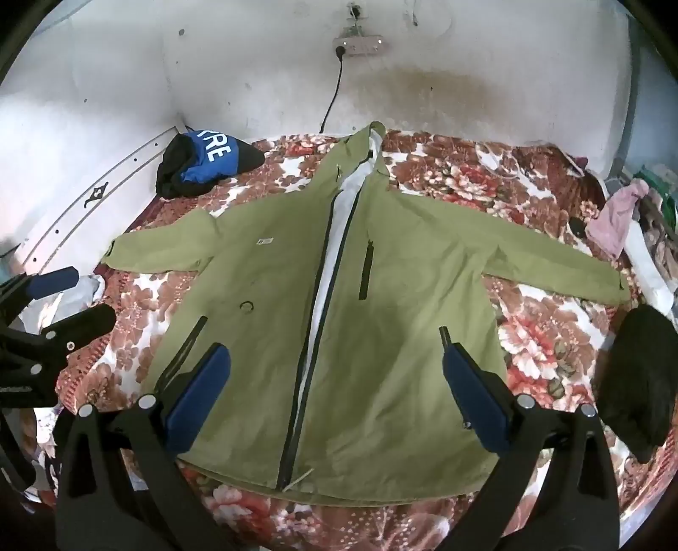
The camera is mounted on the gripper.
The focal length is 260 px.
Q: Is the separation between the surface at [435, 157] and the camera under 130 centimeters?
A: yes
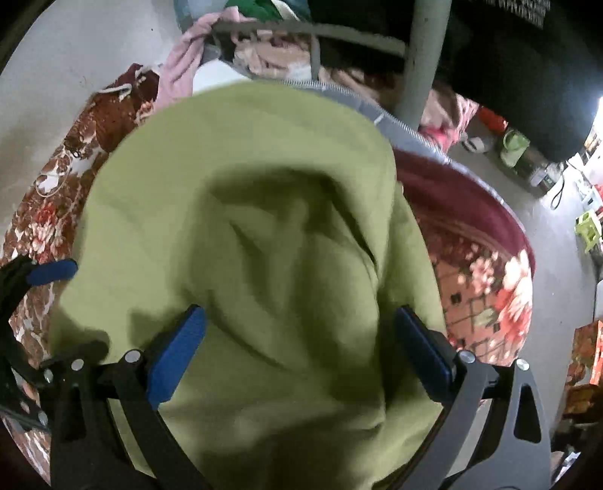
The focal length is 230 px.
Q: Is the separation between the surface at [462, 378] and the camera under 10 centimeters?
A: yes
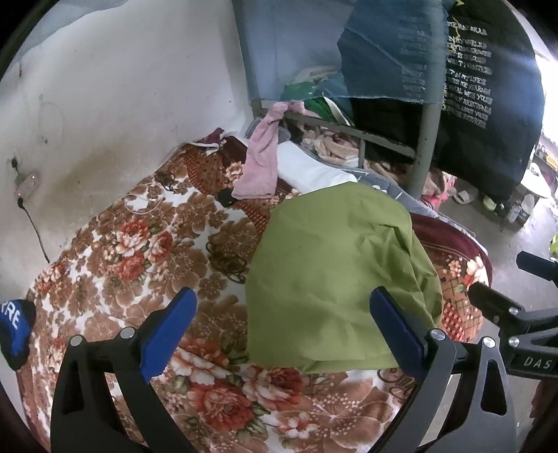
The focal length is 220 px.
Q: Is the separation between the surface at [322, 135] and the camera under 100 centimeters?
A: yes
